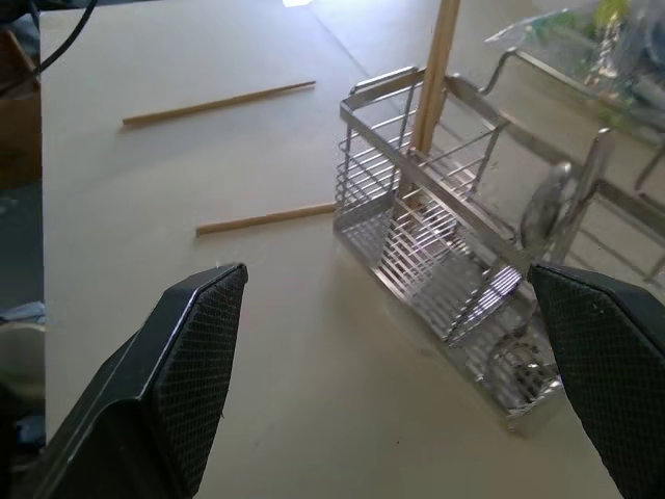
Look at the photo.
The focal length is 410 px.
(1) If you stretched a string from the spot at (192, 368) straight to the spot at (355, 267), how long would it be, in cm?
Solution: 29.5 cm.
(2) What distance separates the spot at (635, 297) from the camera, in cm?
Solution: 7.3 cm.
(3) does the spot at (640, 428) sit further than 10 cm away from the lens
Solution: Nope.
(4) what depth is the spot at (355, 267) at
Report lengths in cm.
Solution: 35.9 cm.
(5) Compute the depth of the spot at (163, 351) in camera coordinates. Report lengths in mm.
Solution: 62 mm.
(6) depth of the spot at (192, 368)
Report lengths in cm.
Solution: 6.8 cm.
